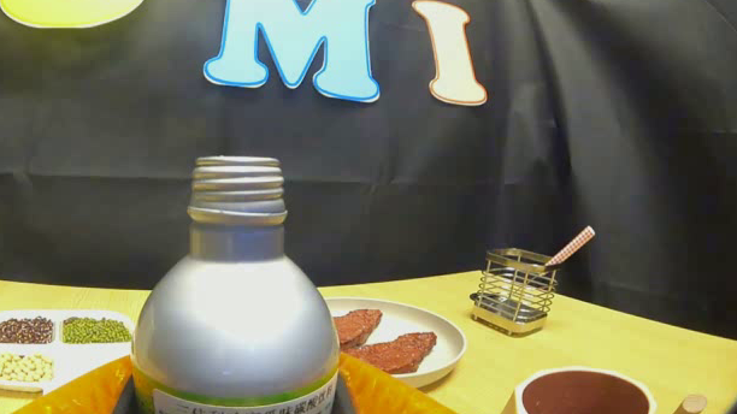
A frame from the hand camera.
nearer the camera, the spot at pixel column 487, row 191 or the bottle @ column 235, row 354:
bottle @ column 235, row 354
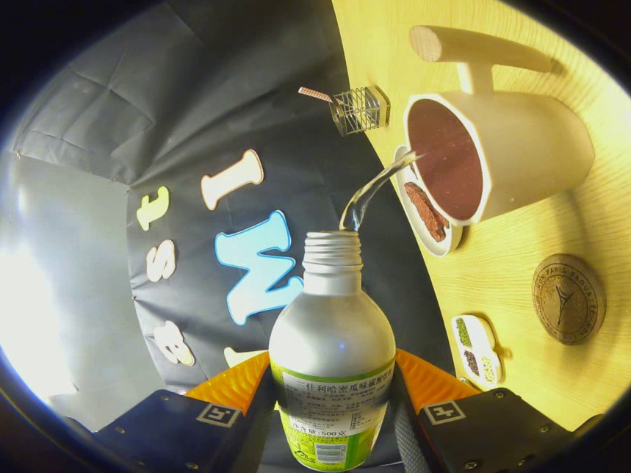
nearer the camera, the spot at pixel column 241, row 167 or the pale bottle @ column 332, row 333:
pale bottle @ column 332, row 333
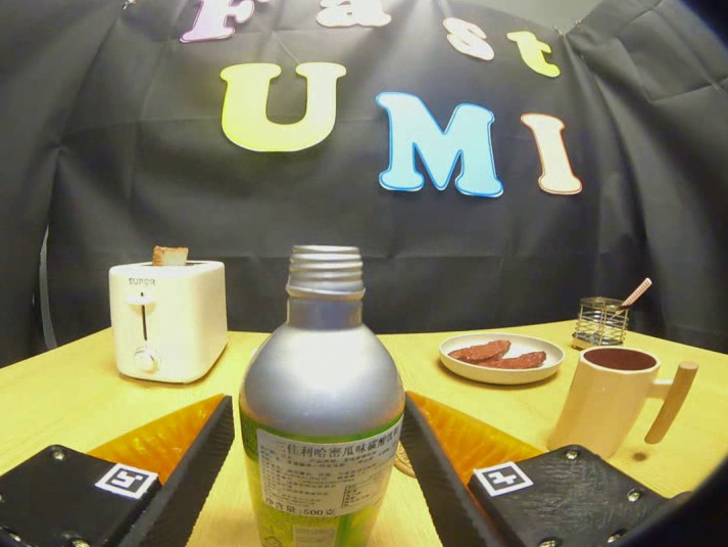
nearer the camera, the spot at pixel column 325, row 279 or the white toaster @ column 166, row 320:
spot at pixel column 325, row 279
